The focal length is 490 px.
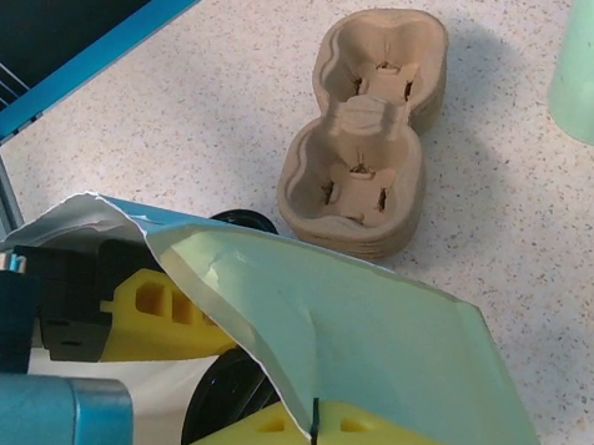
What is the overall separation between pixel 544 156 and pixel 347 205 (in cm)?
17.7

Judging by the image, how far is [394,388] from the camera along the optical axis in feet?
0.343

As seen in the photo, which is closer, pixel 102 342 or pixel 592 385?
pixel 102 342

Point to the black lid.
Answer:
(233, 397)

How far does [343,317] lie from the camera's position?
10.6 centimetres

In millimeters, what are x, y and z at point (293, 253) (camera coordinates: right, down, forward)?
(-1, 7, 108)

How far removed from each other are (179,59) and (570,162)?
1.482 ft

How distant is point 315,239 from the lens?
0.368 m

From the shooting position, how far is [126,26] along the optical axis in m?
0.681

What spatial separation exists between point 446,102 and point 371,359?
413 mm

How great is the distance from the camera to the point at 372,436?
0.238 ft

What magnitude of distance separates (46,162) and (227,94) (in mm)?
240

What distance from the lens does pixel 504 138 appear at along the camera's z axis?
0.436 metres

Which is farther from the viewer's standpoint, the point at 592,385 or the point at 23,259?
the point at 592,385

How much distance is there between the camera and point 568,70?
381mm

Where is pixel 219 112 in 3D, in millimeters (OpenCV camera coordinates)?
(-87, -122, 552)

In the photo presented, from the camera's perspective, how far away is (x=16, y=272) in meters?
0.117

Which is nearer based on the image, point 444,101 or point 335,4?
point 444,101
